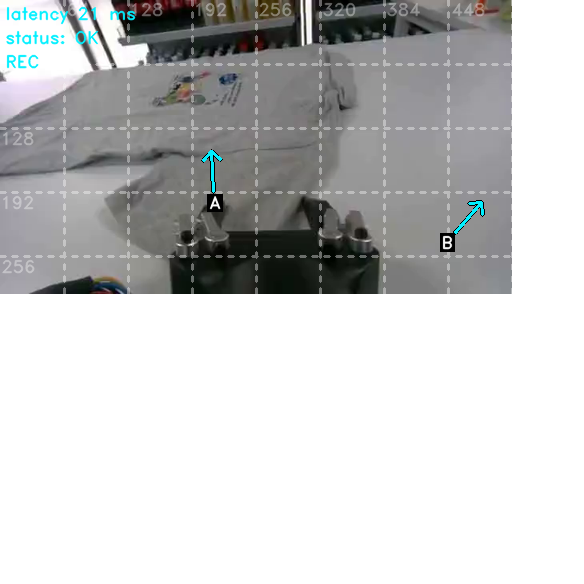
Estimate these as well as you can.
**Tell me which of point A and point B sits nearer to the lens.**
Point B is closest.

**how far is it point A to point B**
They're about 10 inches apart.

